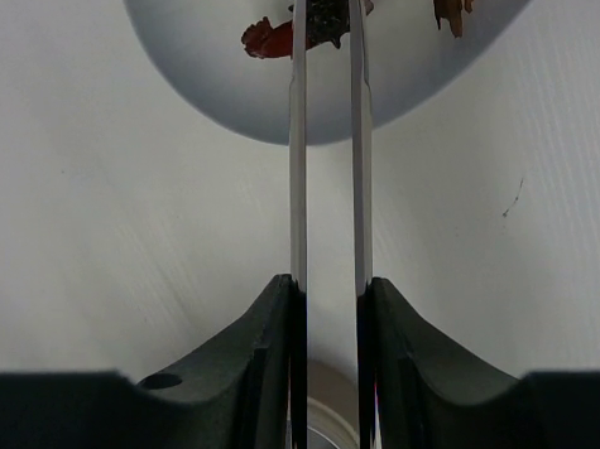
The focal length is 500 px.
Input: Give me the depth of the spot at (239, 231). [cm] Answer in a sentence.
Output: In this image, the depth of the spot at (239, 231) is roughly 30.9cm.
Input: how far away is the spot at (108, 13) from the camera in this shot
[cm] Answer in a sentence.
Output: The camera depth at the spot at (108, 13) is 27.5cm.
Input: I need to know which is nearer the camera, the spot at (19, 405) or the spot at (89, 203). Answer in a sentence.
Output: Comparing the spot at (19, 405) with the spot at (89, 203), the nearer to the camera is the spot at (19, 405).
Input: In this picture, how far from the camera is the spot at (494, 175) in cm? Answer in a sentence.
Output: The picture puts the spot at (494, 175) at a depth of 25.9cm.
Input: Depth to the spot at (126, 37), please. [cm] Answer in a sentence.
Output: From the look of it, the spot at (126, 37) is 27.7cm from the camera.
